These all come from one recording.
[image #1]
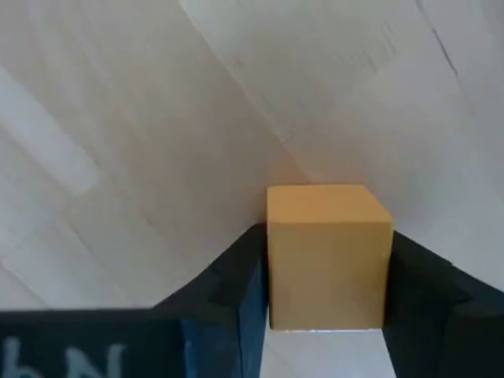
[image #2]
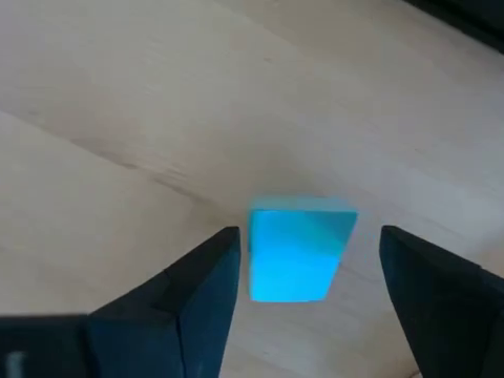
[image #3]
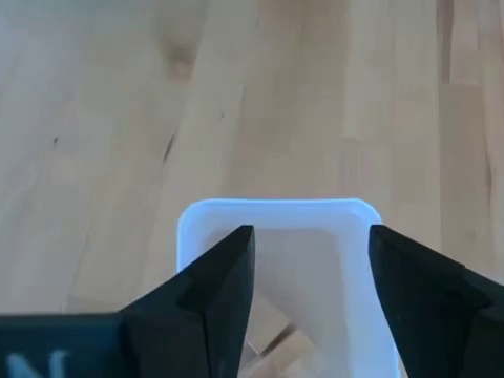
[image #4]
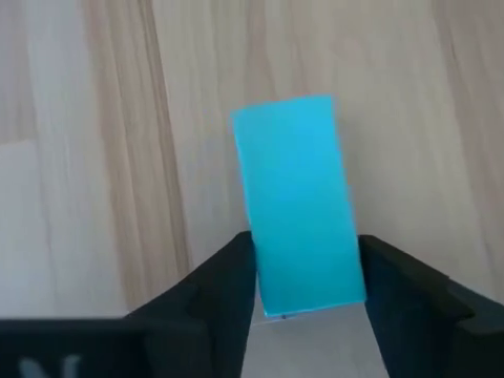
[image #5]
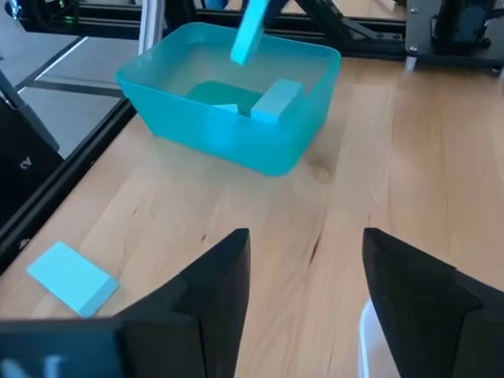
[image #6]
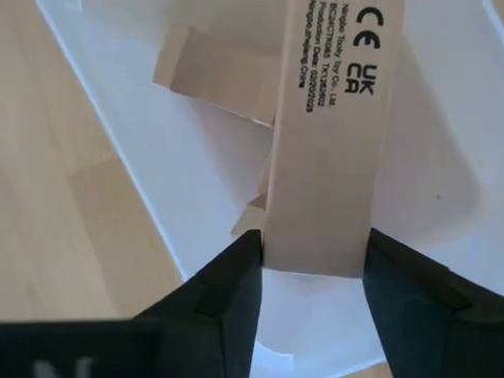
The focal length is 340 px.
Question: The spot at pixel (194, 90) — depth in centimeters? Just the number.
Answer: 16.1

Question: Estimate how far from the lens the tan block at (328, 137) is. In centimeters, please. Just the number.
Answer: 8.8

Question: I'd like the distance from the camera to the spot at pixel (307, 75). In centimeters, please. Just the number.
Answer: 8.6

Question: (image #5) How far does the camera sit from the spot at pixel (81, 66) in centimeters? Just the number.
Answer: 172.1

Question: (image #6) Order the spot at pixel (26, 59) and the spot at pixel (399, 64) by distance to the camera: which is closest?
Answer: spot at pixel (399, 64)

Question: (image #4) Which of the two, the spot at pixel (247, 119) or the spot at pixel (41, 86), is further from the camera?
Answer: spot at pixel (41, 86)

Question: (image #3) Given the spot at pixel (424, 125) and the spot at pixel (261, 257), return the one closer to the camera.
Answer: spot at pixel (261, 257)

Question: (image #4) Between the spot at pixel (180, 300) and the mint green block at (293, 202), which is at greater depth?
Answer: mint green block at (293, 202)

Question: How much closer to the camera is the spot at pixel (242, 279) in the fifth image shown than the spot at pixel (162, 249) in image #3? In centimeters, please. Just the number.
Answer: 17.9

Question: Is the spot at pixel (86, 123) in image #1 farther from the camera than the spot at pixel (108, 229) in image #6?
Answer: no

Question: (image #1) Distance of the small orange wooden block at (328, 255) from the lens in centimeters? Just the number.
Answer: 7.8

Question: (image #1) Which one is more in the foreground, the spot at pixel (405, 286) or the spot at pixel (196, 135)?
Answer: spot at pixel (405, 286)

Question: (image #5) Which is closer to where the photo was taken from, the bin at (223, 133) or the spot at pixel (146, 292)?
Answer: spot at pixel (146, 292)

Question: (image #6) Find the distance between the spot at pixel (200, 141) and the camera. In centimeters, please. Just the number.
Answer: 18.7

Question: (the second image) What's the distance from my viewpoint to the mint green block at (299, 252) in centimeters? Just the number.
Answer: 10.2

